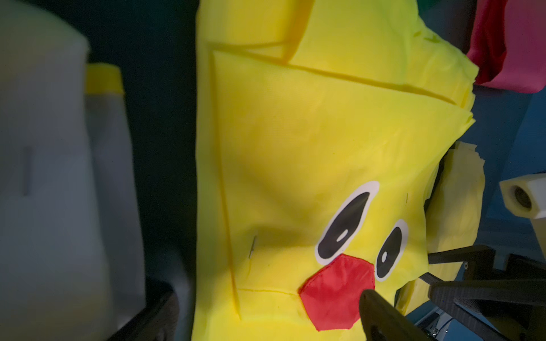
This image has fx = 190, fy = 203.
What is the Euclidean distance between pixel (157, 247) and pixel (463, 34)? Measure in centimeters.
28.1
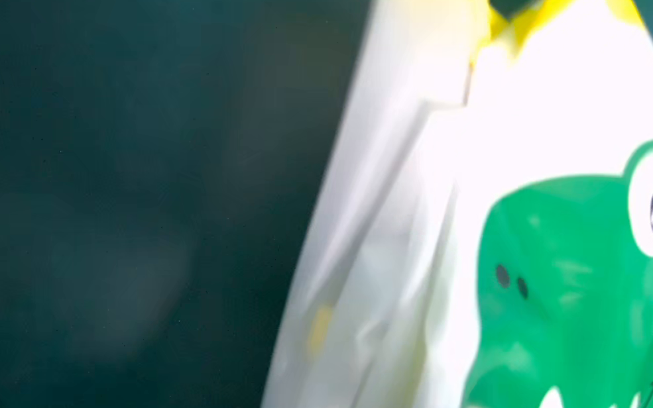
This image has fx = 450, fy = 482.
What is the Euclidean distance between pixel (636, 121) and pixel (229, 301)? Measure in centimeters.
9.7
